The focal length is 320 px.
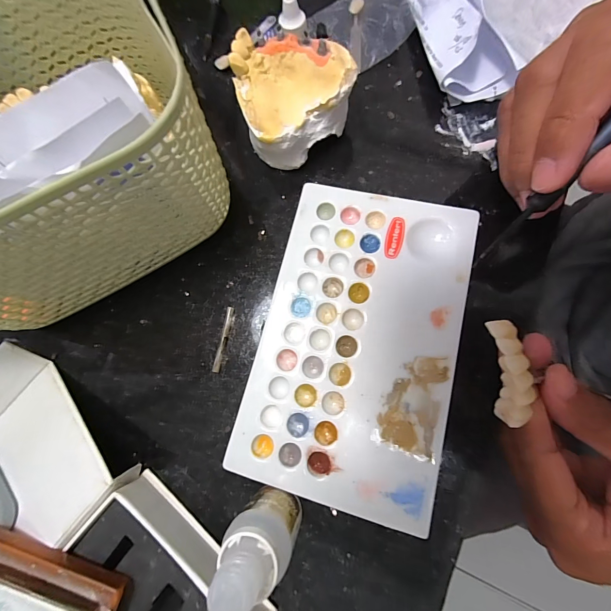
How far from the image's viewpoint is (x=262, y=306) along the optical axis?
176 mm

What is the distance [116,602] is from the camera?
4.74 inches

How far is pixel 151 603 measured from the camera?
0.418 ft

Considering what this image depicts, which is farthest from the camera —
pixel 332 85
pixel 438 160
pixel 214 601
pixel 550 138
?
pixel 438 160

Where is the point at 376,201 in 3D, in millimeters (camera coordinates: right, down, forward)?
(38, -56, 172)

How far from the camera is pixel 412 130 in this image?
0.631ft

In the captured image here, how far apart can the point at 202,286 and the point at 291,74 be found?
0.415ft

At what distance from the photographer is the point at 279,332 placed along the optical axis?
0.531ft

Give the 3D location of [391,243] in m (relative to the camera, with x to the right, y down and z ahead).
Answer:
(0.044, -0.032, 0.165)

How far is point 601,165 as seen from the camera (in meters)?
0.111

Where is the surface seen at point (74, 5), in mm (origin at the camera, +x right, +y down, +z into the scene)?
(-109, -141, 150)

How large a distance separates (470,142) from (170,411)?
0.226 metres

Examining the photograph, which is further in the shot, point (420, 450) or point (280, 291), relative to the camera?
point (280, 291)

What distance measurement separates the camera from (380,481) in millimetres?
139

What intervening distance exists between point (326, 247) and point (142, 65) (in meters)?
0.147

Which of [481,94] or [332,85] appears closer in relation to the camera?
[332,85]

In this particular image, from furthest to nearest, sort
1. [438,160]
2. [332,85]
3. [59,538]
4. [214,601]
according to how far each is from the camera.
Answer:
[438,160] > [332,85] > [59,538] > [214,601]

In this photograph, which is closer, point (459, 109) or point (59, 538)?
point (59, 538)

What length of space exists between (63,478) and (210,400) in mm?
70

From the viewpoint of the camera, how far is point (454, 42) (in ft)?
0.587

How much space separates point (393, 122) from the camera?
195mm

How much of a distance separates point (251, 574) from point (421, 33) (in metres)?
0.277

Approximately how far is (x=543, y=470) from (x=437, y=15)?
24.9 cm
